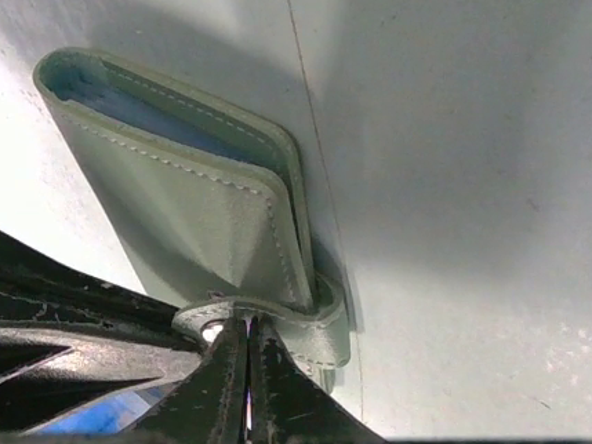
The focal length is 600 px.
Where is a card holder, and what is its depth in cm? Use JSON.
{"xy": [188, 163], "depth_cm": 11.7}
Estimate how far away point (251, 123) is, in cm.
11.3
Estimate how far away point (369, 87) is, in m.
0.088
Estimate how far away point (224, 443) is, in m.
0.075
